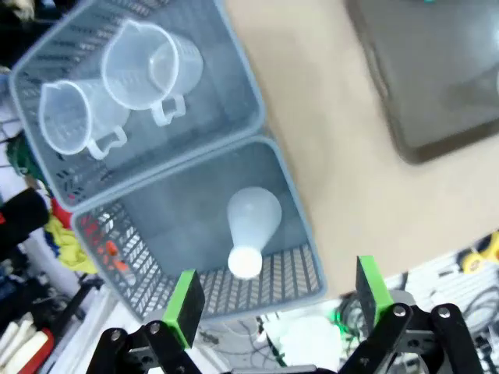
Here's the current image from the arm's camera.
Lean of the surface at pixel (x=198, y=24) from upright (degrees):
89
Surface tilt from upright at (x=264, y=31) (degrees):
90
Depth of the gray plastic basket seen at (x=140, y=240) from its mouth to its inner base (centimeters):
12.1
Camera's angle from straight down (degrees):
23
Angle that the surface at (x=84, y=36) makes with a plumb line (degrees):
2
